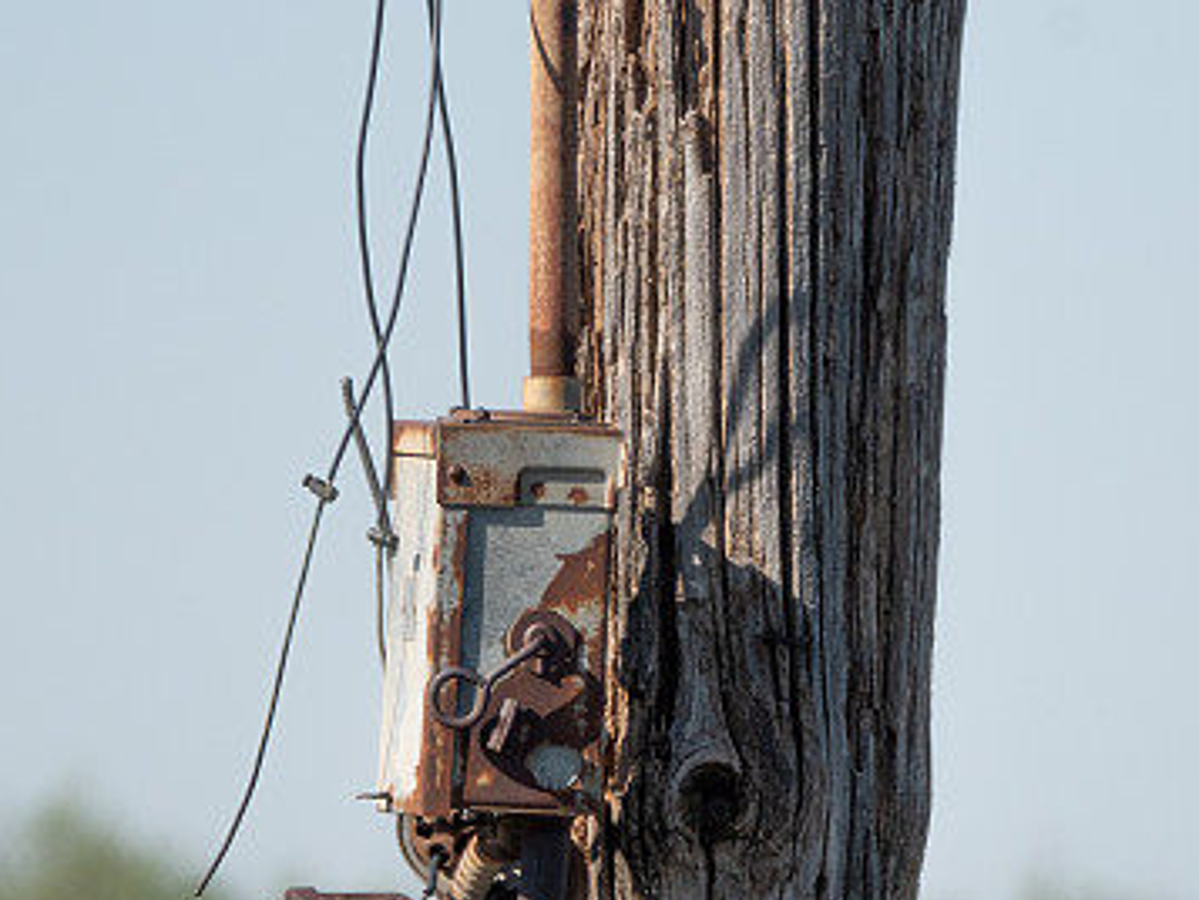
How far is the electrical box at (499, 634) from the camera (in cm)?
1079.0
